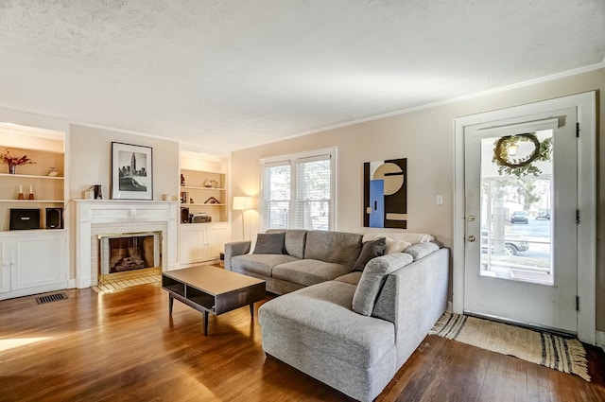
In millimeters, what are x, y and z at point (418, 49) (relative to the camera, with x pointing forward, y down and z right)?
(2229, -1200, 919)

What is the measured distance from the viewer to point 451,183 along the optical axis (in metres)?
3.23

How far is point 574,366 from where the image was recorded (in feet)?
7.04

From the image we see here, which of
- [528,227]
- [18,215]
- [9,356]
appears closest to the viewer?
[9,356]

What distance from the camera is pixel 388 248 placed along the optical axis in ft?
10.6

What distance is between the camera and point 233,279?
309cm

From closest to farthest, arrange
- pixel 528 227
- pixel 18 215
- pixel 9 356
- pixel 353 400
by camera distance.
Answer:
1. pixel 353 400
2. pixel 9 356
3. pixel 528 227
4. pixel 18 215

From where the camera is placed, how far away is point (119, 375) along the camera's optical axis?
2039 millimetres

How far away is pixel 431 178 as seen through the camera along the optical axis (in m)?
3.38

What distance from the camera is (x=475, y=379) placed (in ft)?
6.61

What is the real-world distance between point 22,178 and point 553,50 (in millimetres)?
6350

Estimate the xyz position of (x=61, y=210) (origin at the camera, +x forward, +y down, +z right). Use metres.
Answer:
(4.14, 0.14, -3.54)

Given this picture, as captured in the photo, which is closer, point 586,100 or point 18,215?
point 586,100

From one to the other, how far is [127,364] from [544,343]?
11.5 ft

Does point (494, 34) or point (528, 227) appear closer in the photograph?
point (494, 34)

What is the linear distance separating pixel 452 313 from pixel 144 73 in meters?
4.05

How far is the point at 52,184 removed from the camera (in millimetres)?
4289

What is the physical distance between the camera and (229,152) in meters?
6.18

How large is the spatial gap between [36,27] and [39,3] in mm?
328

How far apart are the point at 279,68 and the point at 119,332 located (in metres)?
2.92

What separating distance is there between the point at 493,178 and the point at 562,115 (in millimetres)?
776

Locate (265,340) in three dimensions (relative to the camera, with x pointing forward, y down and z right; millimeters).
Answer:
(2215, 1103, -294)

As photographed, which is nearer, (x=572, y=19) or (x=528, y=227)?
(x=572, y=19)
